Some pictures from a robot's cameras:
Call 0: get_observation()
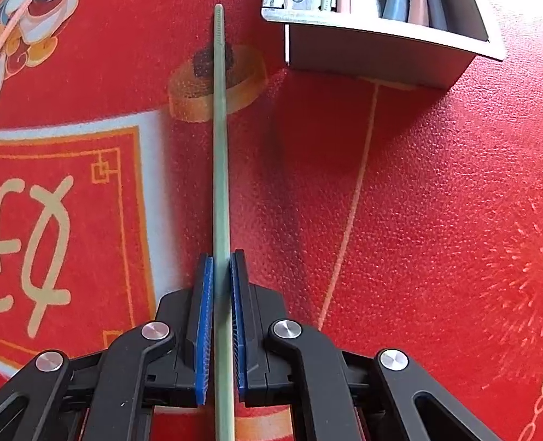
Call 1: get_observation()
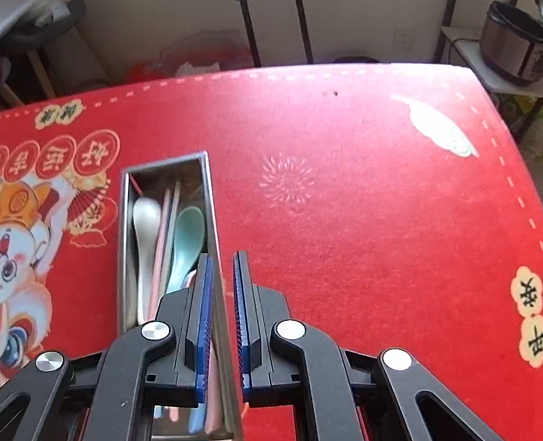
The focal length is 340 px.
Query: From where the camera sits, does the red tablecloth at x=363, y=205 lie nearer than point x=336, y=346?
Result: no
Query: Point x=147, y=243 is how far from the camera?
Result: ~32.3 cm
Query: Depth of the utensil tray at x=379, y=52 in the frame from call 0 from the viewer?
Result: ~11.9 cm
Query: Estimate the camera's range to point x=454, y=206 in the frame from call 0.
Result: ~13.0 cm
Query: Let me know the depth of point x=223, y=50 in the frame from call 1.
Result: ~109.9 cm
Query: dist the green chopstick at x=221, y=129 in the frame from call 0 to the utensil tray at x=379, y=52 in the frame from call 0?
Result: ~7.4 cm
